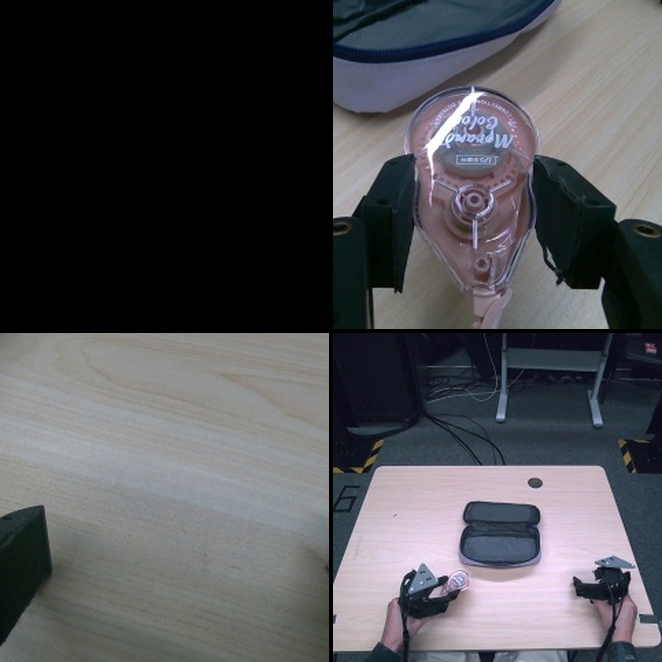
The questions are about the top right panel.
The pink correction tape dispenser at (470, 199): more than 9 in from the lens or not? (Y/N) N
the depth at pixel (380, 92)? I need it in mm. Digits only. 160
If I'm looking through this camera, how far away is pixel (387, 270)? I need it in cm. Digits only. 7.2
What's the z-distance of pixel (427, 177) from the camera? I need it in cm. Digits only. 9.8
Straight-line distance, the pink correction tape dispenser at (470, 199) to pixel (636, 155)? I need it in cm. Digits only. 14.1
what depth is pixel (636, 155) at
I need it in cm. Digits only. 20.0
